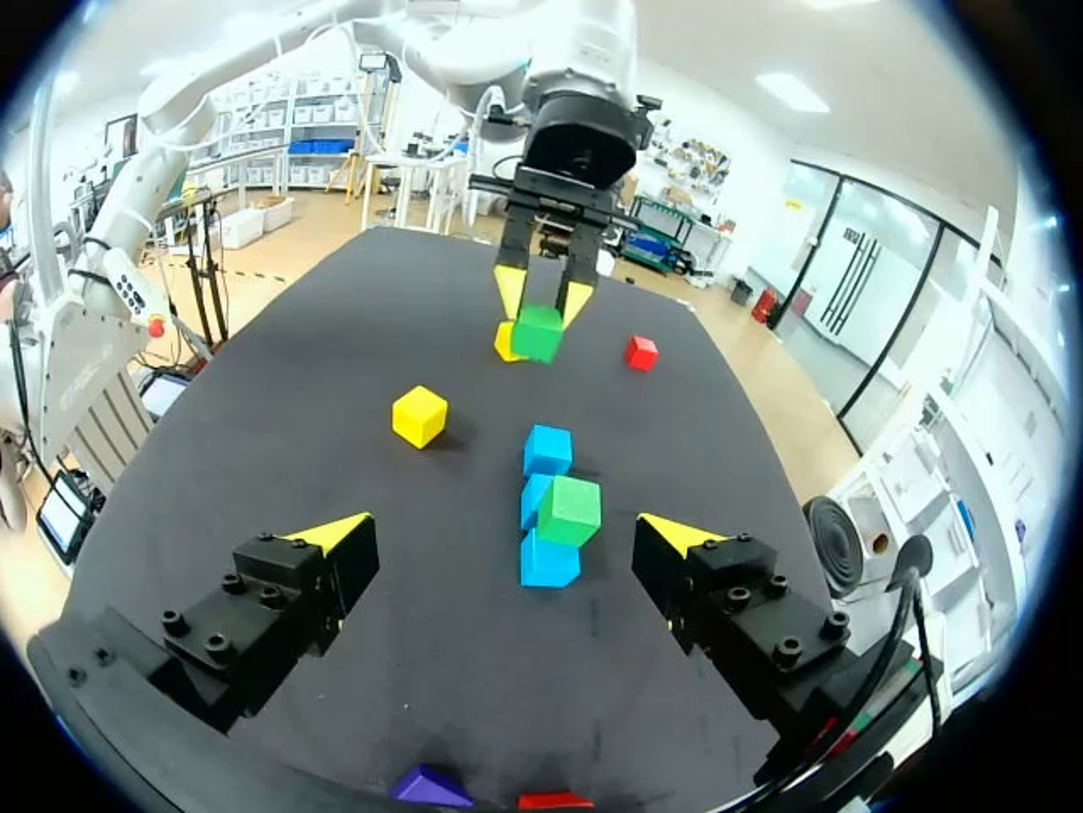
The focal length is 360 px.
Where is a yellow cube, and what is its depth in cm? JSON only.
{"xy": [418, 414], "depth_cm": 25.4}
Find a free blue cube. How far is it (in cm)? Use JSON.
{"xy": [547, 456], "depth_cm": 25.7}
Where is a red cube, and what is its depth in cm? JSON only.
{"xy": [640, 354], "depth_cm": 42.9}
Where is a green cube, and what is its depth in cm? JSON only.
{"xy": [569, 515], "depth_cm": 18.7}
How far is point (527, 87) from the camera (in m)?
0.216
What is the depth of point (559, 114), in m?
0.164
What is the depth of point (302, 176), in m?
3.379
